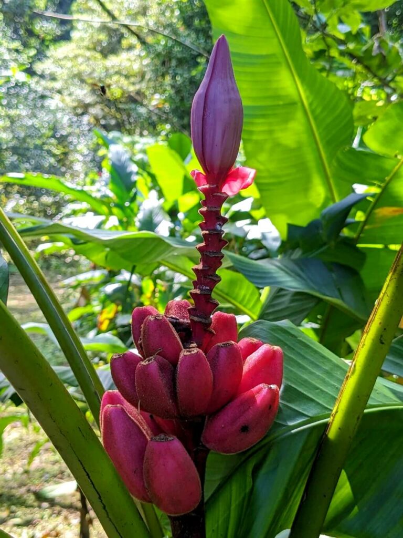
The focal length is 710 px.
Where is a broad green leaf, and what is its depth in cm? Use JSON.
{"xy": [149, 255], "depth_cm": 101.1}
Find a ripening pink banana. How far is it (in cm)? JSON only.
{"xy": [125, 448], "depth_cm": 50.3}
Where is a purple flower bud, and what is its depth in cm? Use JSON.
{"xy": [218, 116], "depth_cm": 48.5}
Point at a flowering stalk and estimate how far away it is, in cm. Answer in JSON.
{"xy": [215, 177], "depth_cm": 50.5}
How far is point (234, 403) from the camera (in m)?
0.513
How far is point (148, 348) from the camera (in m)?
0.511
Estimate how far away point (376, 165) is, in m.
1.051
